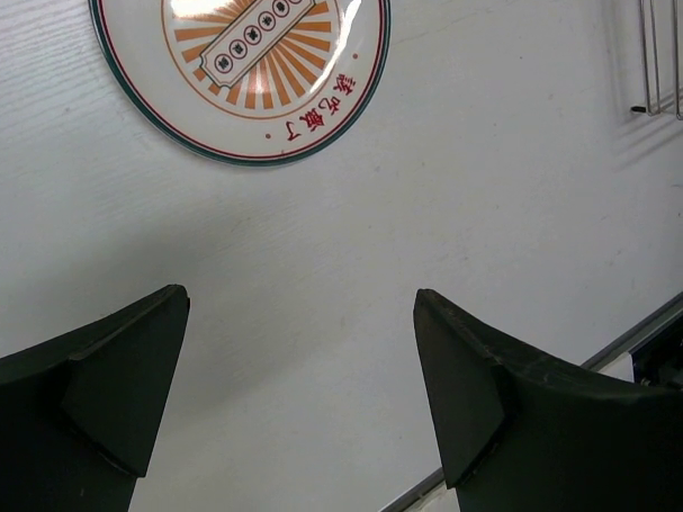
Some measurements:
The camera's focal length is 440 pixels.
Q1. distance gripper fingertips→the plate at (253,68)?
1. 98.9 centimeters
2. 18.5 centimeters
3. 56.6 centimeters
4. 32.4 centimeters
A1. 2.

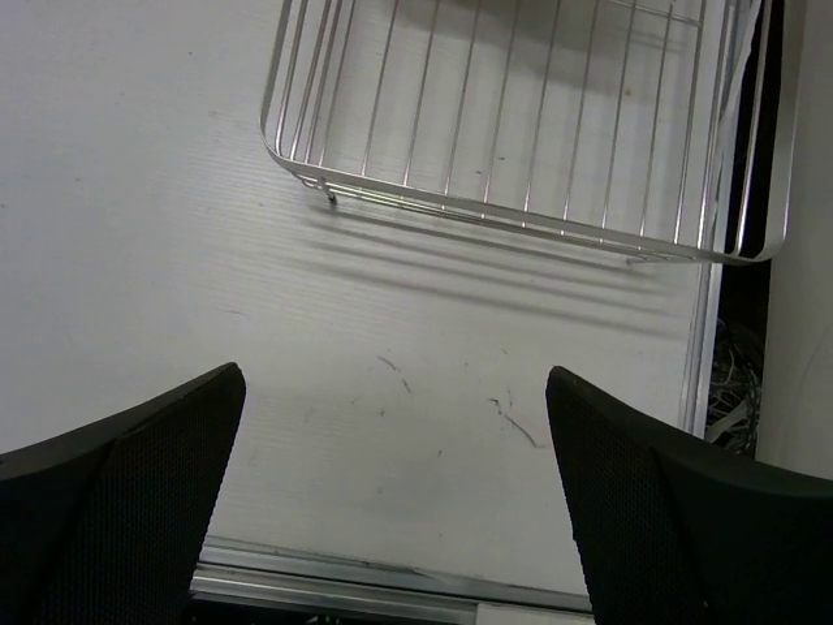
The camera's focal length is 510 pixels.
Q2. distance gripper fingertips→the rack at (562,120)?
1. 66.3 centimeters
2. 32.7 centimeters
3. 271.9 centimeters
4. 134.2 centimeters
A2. 2.

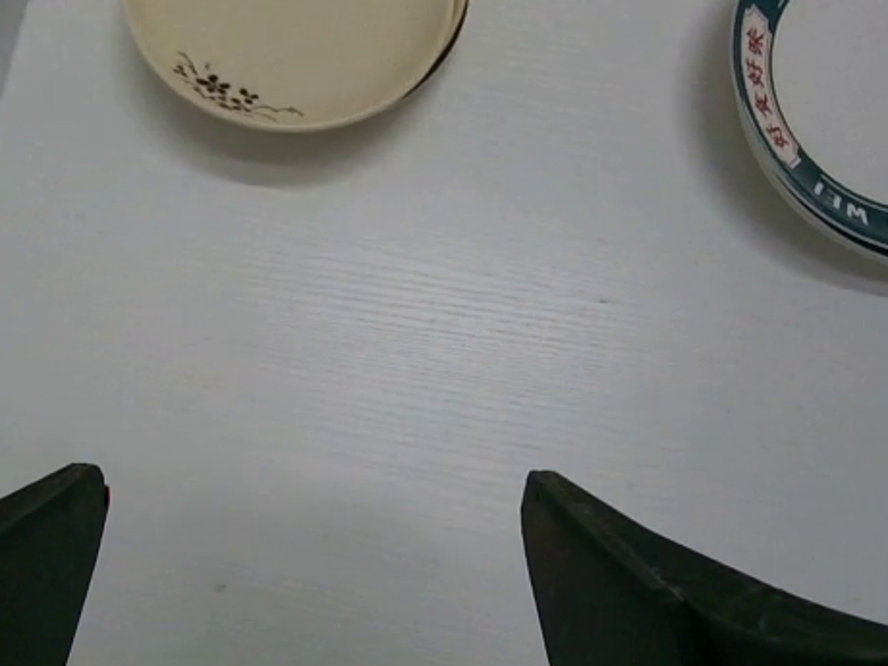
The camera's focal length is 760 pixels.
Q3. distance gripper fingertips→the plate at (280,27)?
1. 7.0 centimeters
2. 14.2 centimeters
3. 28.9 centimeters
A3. 3.

